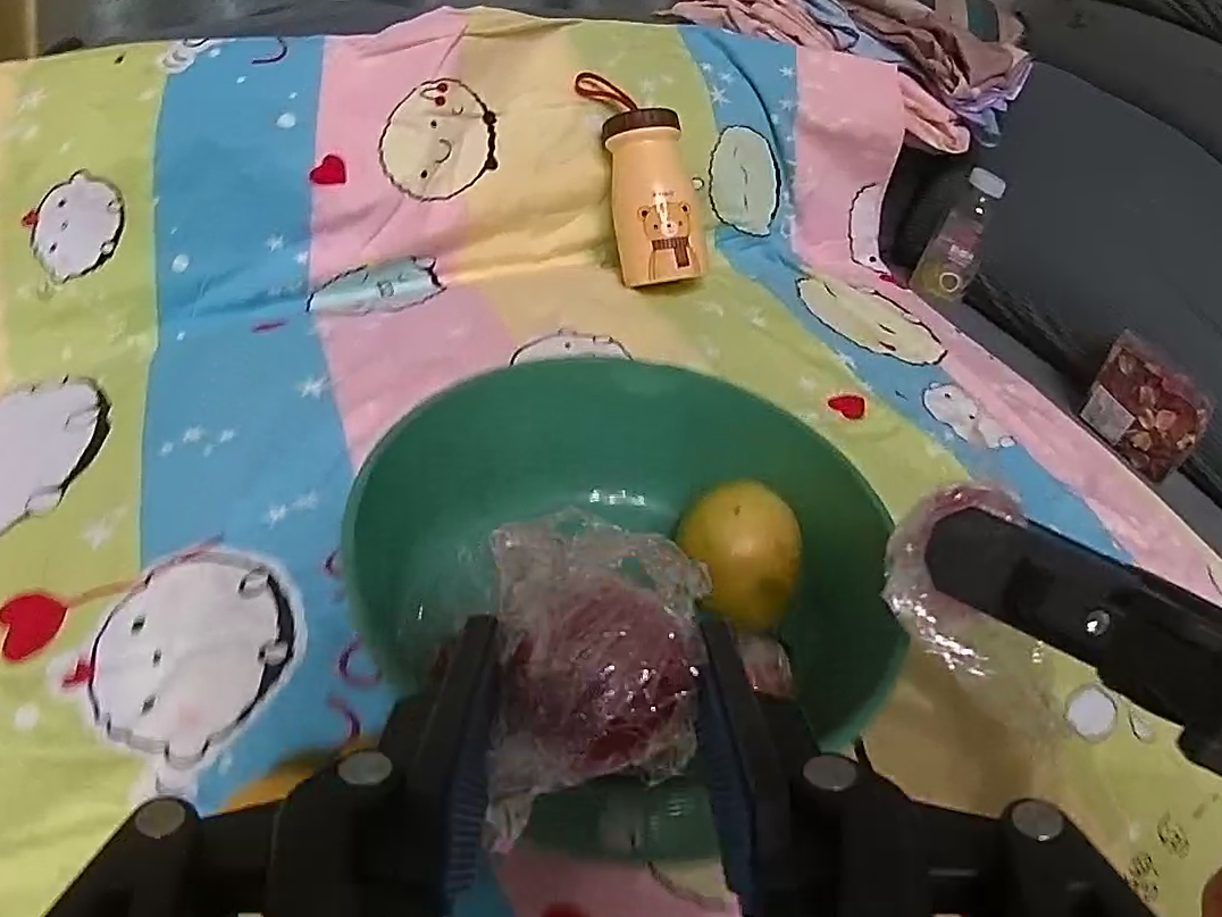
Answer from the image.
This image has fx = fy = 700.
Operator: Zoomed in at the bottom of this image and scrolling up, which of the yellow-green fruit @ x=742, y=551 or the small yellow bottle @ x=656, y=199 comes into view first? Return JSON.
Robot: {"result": "the yellow-green fruit"}
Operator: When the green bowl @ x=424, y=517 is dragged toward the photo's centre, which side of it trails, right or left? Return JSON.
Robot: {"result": "left"}
